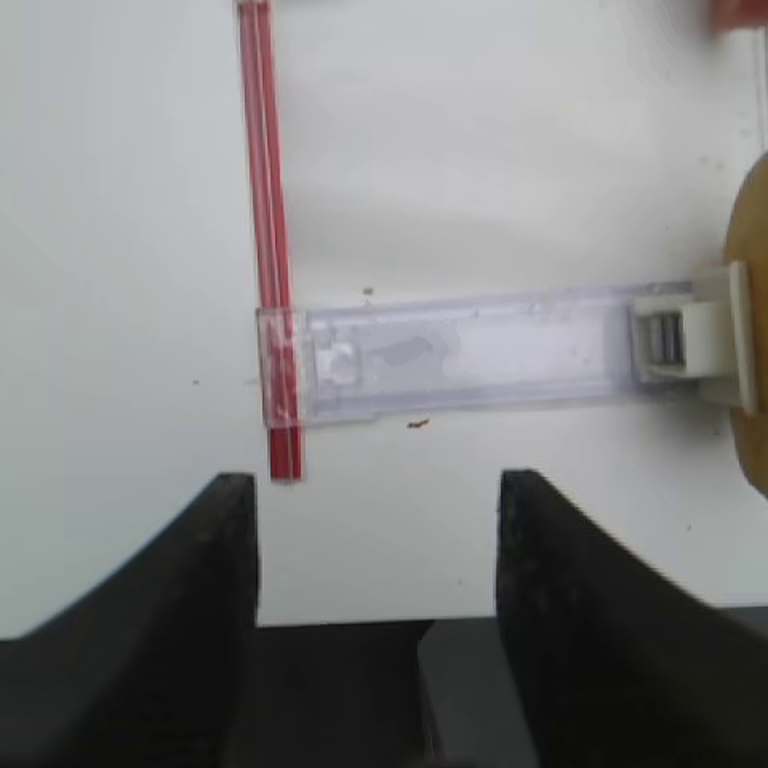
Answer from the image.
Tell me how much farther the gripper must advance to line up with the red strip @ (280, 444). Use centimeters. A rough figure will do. About 13 cm.
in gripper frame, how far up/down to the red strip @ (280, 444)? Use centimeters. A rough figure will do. It's 5 cm down.
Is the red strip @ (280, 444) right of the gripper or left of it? Should be left.
